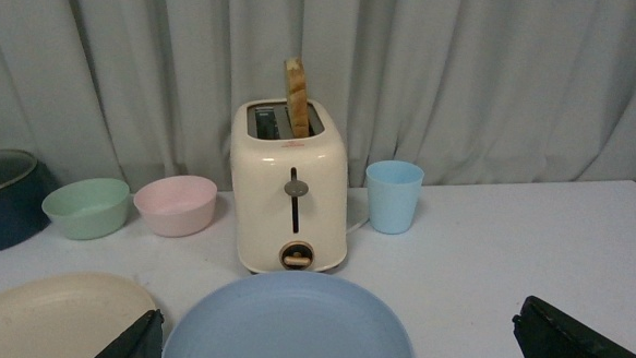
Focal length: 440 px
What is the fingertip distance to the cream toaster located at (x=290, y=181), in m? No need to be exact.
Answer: Approx. 0.36 m.
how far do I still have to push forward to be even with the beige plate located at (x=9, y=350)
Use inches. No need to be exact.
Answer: Approx. 9 in.
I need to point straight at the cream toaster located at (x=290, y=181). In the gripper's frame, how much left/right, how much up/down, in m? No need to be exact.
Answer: Left by 0.01 m, down by 0.13 m.
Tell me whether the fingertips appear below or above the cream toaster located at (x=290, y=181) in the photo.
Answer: Below.
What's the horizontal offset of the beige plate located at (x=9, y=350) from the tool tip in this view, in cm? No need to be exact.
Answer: Left by 29 cm.
